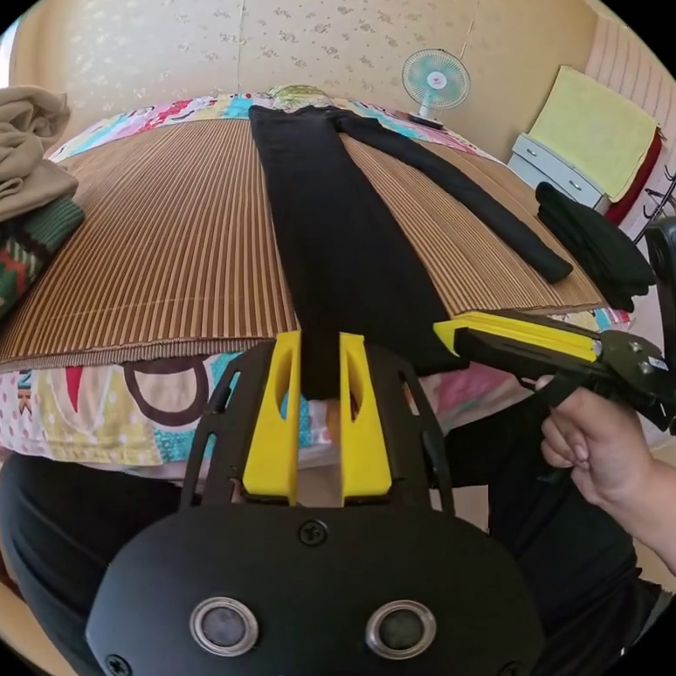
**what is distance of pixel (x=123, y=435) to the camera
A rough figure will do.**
6 inches from the camera.

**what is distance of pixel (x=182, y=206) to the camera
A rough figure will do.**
11 inches from the camera.

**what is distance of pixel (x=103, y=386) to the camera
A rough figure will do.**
6 inches from the camera.

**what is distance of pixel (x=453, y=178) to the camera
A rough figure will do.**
20 inches from the camera.

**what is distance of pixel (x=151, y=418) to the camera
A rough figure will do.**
6 inches from the camera.

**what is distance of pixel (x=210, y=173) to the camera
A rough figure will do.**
14 inches from the camera.

